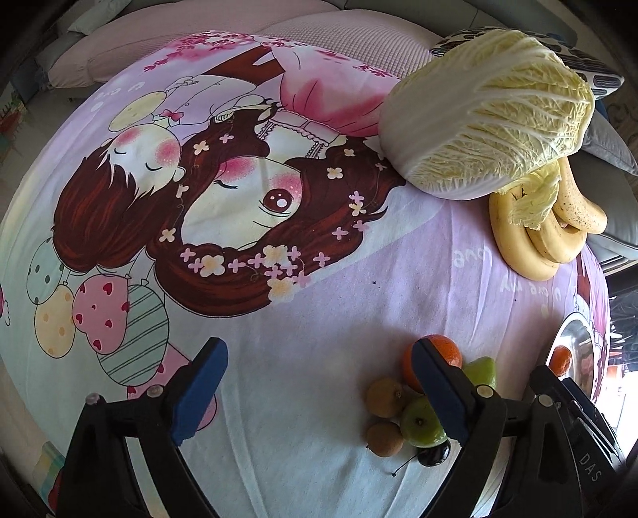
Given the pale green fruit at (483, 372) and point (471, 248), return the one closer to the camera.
The pale green fruit at (483, 372) is closer to the camera.
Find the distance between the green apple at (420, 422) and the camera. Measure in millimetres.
Somewhere near 108 mm.
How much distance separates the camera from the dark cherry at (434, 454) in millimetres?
121 mm from the camera.
